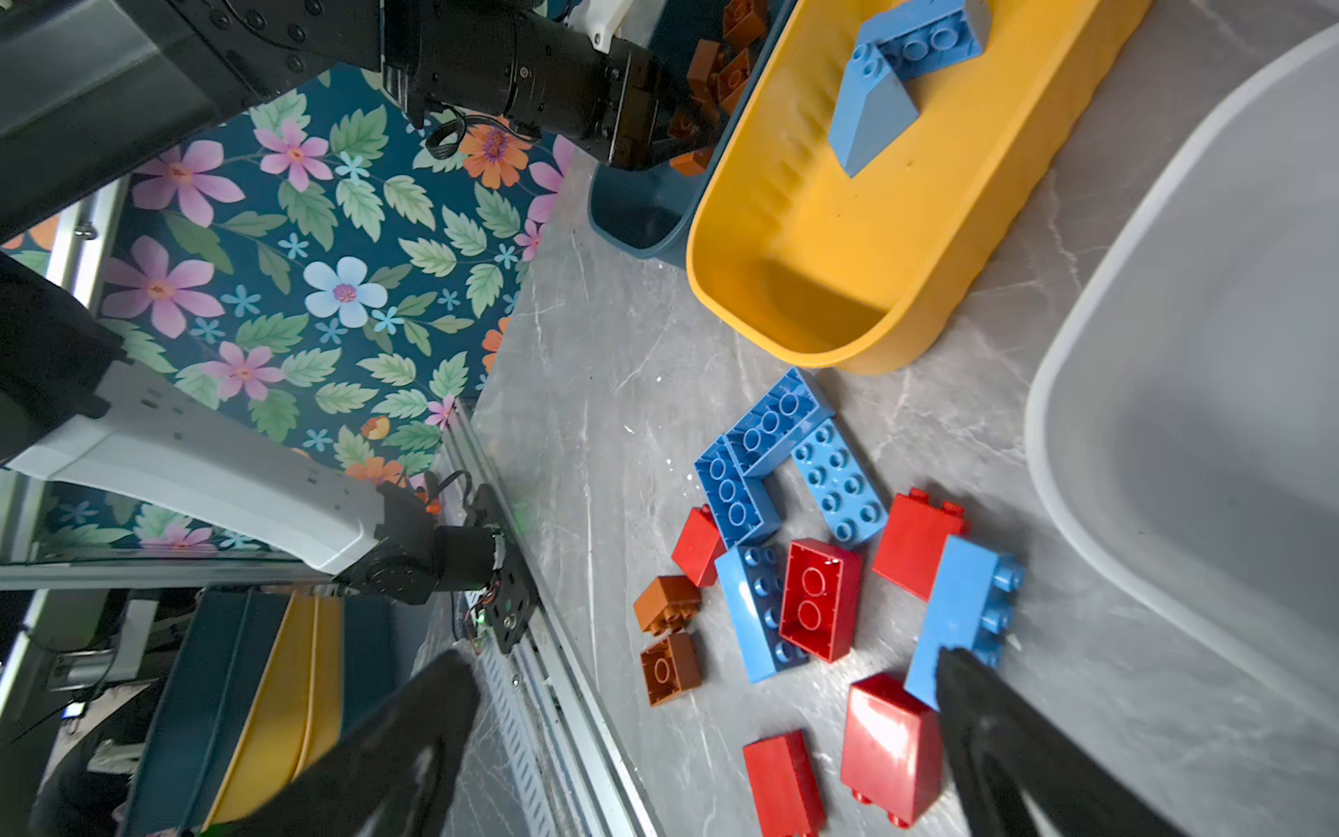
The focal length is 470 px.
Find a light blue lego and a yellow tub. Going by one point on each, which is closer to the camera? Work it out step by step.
Light blue lego: at (746, 568), depth: about 26.5 cm
Yellow tub: at (834, 263), depth: about 29.5 cm
Compare the depths: 26.5 < 29.5
Answer: light blue lego
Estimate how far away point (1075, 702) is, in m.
0.18
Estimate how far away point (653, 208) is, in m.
0.44
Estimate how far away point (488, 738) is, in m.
0.48
